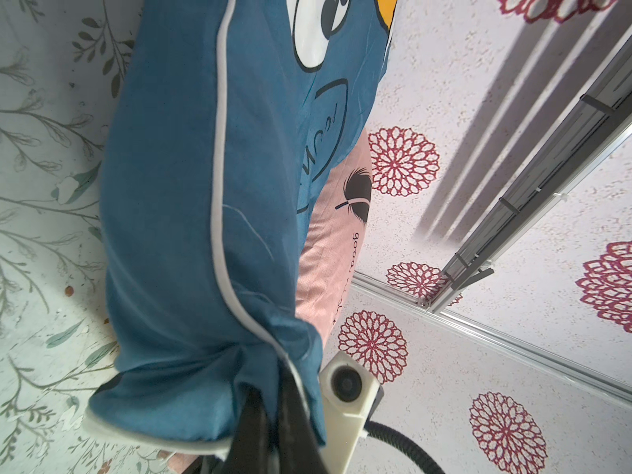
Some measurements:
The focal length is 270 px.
Query: how much behind the surface at column 46, row 411 is the surface at column 490, row 326
[millimeters] A rough figure will do.
Result: 621 mm
Query: Camera distance of the surface at column 592, row 334 (millimeters)? A rough figure will do.
Result: 660 mm
Query: So how far away from us is the surface at column 580, row 358 in this picture (millimeters)? A rough figure will do.
Result: 731 mm
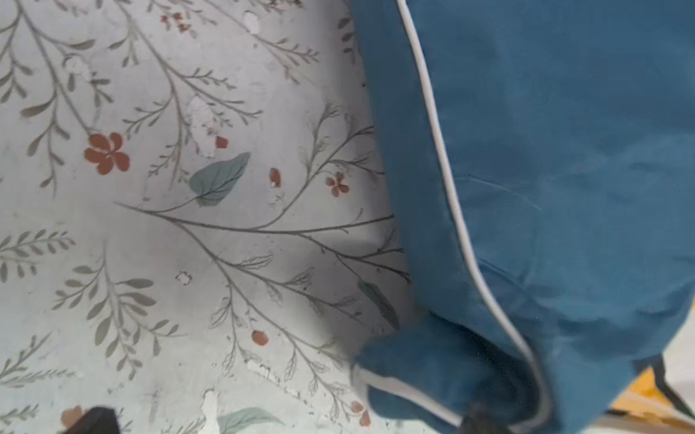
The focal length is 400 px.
Query: how much behind the surface at column 694, row 173 is the surface at column 691, row 359
[millimeters] A rough figure will do.
Result: 29 mm
Query: Camera distance of the surface at column 105, row 86 (millimeters)? A rough figure will do.
Result: 164 mm
Query: So how far away from us is the surface at column 378, row 275 in this picture (millimeters)? A rough figure will do.
Result: 206 mm
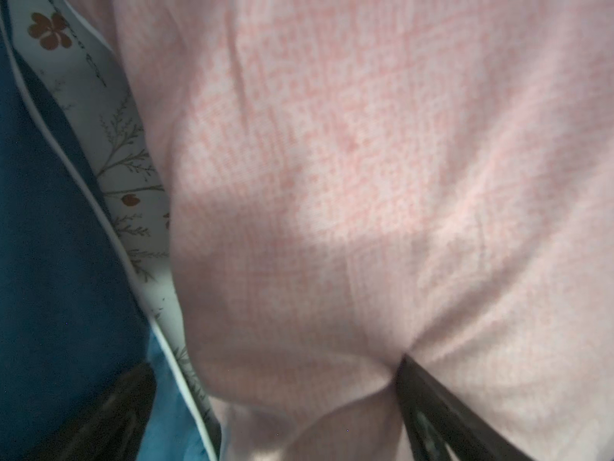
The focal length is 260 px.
Query: how much behind the surface at column 531, row 95 is the surface at column 387, row 380
[millimeters] A rough figure will do.
Result: 28 mm
Query: Camera distance of the surface at column 488, row 45 (millimeters)? A rough figure will do.
Result: 63 mm
Query: So how far away from us is the surface at column 414, row 63 in this picture (millimeters)? A rough figure will do.
Result: 63 mm
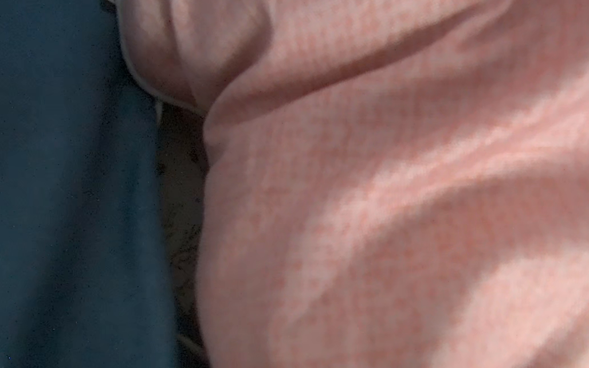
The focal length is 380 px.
Query: Camera distance of the surface at column 451, row 36 (millimeters)? A rough figure will do.
Result: 65 mm
Query: So how far away from us is the surface at column 278, row 55 in this picture (millimeters)? A rough figure will do.
Result: 77 mm
